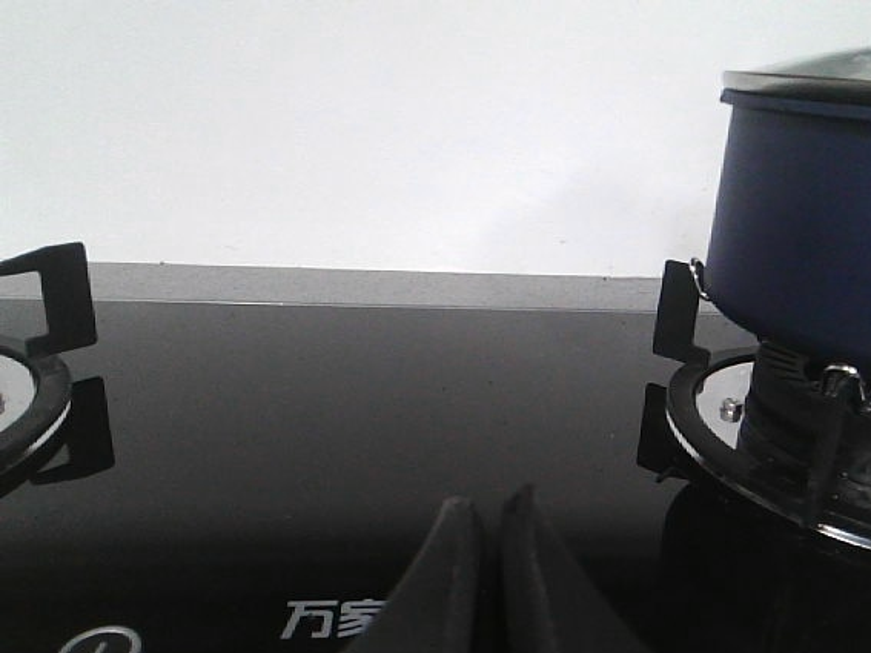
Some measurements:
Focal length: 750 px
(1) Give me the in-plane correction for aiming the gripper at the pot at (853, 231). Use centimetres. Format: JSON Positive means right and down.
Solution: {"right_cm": 11.5, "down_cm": -1.9}
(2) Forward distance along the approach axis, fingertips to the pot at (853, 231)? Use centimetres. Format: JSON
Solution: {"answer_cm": 13.7}
